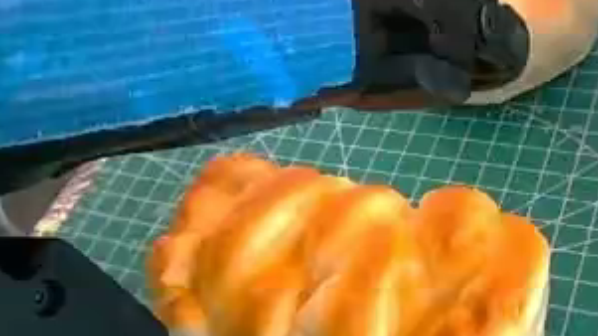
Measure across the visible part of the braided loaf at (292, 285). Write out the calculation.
Real size ≈ 10.9 cm
Edges: (148, 265), (545, 322)
Size in pixels = √((545 − 148)² + (322 − 265)²) = 401 px
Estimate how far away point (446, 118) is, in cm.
27.6
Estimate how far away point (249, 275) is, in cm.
20.1
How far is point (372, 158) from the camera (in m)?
0.272
